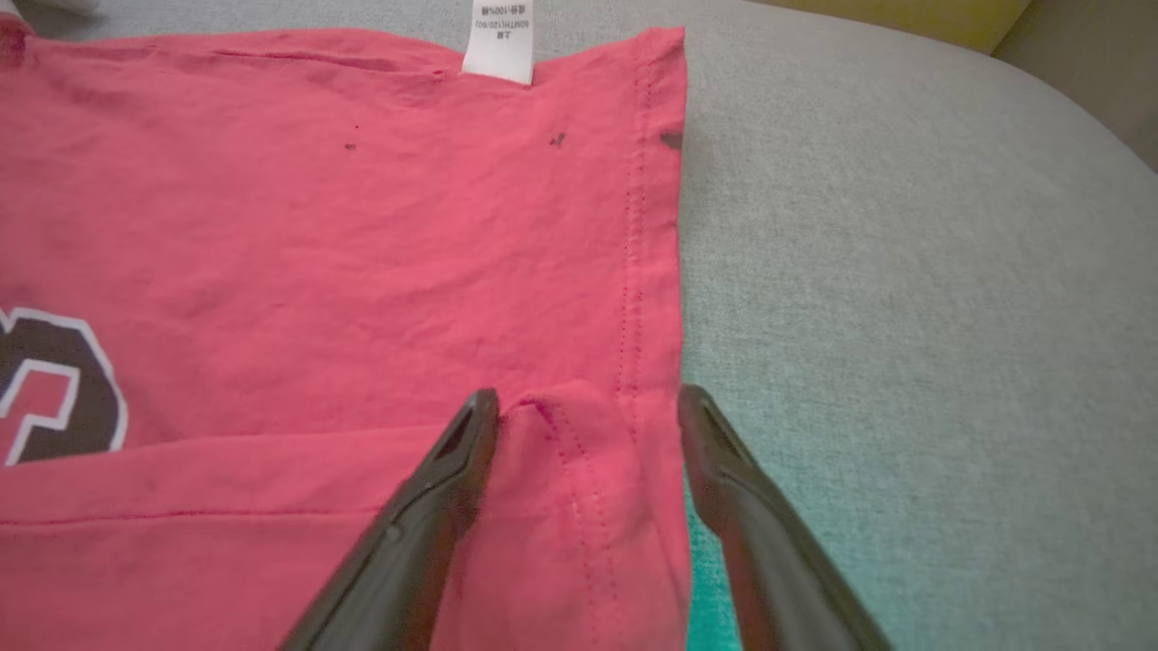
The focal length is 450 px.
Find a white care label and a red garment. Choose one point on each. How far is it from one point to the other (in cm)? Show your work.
White care label: pixel (500, 48), depth ≈ 17.0 cm
Red garment: pixel (336, 233), depth ≈ 13.3 cm
Offset across the image ≈ 8.9 cm
Depth offset = 17.0 - 13.3 = 3.7 cm
Distance = √(offset across the image² + depth offset²) = √(8.9² + 3.7²) = 9.6 cm
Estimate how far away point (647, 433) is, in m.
0.108
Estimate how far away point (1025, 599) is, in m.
0.109
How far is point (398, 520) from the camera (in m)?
0.070
